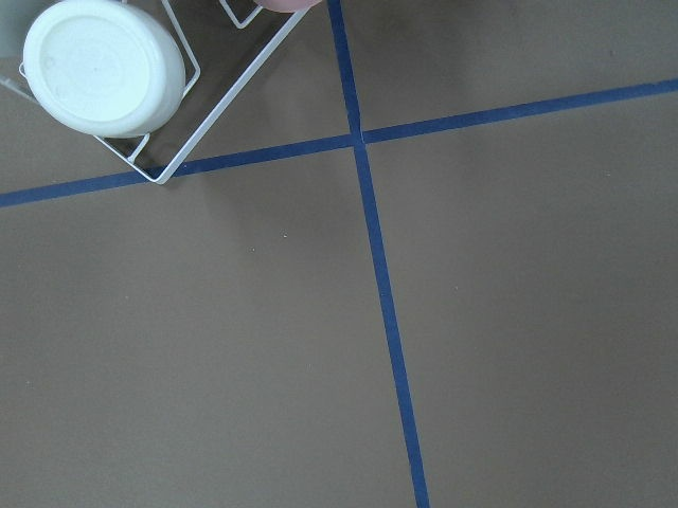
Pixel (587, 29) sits fifteen inches from the camera.
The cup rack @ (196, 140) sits fifteen inches from the camera.
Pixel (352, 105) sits fifteen inches from the camera.
